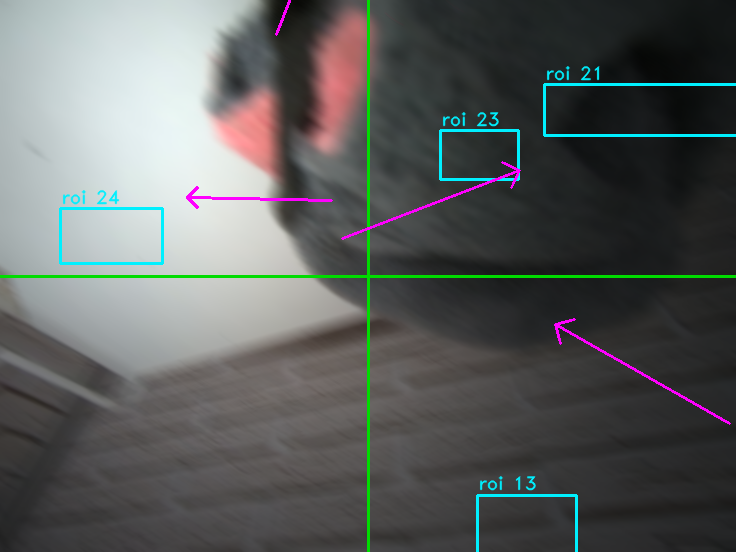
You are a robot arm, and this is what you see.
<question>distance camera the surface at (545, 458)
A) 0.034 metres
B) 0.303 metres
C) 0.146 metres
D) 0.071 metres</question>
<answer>B)</answer>
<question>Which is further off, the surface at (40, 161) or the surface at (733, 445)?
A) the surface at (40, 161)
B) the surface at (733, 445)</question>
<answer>B)</answer>
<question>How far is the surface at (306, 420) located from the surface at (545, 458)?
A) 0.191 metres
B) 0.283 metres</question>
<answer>B)</answer>
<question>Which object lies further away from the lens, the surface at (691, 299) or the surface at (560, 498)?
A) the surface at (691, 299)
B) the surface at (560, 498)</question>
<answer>A)</answer>
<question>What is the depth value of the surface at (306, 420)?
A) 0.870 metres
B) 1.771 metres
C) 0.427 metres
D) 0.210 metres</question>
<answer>C)</answer>
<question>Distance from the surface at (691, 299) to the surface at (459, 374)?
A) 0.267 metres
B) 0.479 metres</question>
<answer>A)</answer>
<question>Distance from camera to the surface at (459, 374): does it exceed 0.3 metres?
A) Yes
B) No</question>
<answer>A)</answer>
